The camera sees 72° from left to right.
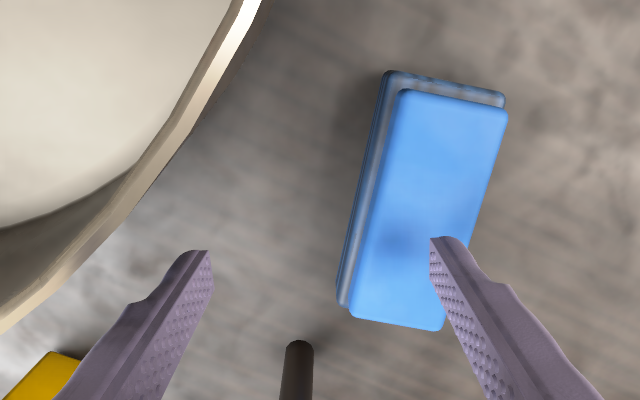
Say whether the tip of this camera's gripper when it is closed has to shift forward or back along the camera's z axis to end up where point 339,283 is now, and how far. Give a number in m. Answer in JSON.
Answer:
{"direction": "forward", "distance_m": 0.042}

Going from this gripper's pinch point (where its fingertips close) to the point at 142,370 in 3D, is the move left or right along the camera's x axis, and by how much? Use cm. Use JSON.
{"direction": "left", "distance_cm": 4.2}

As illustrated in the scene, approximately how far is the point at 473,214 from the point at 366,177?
0.046 metres

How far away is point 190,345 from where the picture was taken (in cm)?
24.5

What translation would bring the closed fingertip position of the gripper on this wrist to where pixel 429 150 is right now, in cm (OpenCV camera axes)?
(4.2, -4.3, 0.2)

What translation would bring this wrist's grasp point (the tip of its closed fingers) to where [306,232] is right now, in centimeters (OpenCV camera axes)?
(-0.7, -0.8, 5.8)

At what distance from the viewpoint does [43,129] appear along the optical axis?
8.06 inches

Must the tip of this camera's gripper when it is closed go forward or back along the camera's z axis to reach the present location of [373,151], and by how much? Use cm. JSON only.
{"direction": "forward", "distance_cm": 2.1}

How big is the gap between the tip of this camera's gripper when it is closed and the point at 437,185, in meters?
0.055

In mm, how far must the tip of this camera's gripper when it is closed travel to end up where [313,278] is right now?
68

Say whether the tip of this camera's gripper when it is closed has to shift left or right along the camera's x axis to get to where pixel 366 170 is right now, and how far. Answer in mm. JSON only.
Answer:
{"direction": "right", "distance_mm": 20}

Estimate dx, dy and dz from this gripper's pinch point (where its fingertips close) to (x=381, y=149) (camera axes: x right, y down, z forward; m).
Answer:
(0.026, -0.045, 0.019)

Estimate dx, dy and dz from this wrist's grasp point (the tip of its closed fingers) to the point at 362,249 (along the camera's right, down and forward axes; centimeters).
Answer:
(1.8, -0.3, 2.0)

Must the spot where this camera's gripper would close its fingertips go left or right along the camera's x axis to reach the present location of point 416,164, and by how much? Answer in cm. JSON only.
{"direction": "right", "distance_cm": 3.7}

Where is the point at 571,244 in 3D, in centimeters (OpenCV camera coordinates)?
(12.7, 2.3, 22.5)

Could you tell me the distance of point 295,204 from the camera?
220 mm

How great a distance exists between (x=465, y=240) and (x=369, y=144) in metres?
0.058

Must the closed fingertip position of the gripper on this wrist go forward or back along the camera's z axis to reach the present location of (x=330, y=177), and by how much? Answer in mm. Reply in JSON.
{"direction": "forward", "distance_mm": 50}

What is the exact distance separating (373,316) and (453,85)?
0.101 metres

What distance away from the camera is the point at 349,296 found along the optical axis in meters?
0.197
